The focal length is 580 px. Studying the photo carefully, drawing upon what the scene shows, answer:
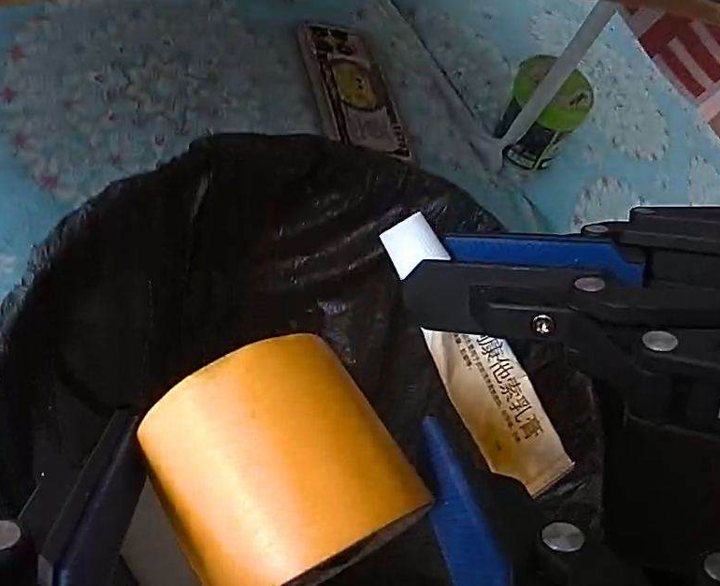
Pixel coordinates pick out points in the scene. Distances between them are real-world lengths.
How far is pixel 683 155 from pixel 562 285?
0.73 m

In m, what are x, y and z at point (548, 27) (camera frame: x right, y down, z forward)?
(0.254, -0.338, 0.663)

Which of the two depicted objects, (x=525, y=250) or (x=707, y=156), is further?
(x=707, y=156)

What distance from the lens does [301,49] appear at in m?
0.45

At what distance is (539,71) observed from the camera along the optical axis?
0.46m

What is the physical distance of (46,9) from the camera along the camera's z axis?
1.146ft

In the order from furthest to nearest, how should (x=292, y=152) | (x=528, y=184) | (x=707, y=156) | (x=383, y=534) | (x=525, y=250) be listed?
(x=707, y=156) → (x=528, y=184) → (x=292, y=152) → (x=525, y=250) → (x=383, y=534)

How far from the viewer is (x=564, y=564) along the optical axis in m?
0.07

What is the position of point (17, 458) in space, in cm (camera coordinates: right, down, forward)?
(-9.4, 4.7, 13.4)

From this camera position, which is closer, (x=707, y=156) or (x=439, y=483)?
(x=439, y=483)

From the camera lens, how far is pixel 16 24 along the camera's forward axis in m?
0.34

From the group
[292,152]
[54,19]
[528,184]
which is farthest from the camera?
[528,184]

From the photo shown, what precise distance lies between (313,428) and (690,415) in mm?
68

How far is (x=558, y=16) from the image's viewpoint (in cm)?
69.6

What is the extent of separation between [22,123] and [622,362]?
36.4 cm

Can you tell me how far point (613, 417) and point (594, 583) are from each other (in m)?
0.24

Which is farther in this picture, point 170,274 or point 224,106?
point 224,106

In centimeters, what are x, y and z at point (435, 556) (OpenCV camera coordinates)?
(4.0, 12.9, 26.1)

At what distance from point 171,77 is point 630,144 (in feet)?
1.75

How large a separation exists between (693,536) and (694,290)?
0.25 metres

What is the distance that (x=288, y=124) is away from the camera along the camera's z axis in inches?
16.14

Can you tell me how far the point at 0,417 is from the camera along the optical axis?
0.13 metres

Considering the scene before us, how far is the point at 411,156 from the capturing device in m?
0.45
